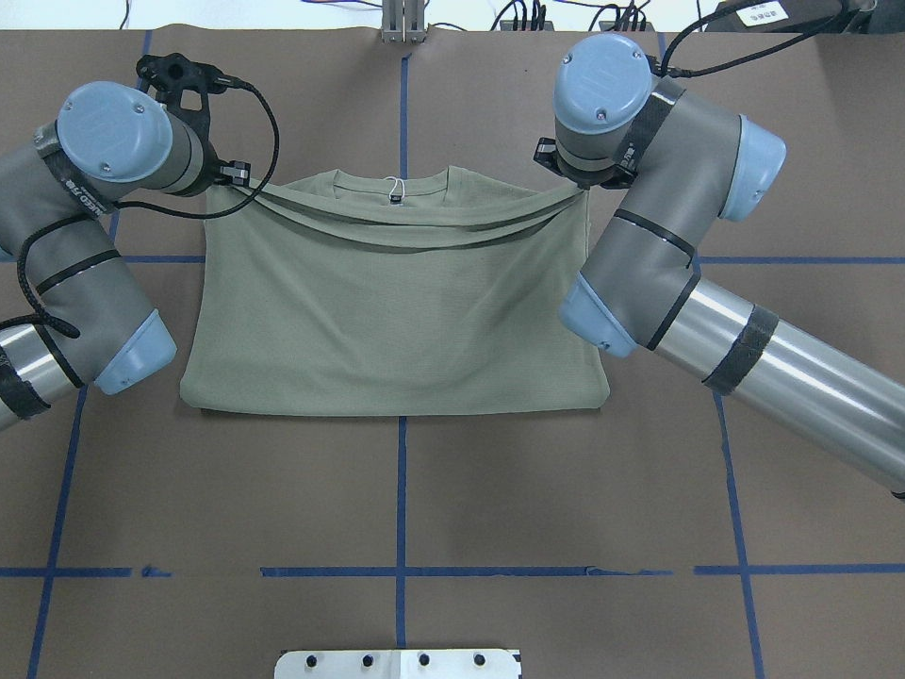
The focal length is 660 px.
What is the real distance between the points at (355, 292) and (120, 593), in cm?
44.8
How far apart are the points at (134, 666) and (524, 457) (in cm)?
49.4
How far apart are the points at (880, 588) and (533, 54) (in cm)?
85.6
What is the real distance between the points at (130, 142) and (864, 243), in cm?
93.4
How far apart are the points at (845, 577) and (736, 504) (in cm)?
13.9
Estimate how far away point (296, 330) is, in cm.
83.3
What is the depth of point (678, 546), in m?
0.77
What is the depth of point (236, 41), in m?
1.03
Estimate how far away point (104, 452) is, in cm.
80.0
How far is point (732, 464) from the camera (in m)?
0.80
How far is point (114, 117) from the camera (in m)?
0.51
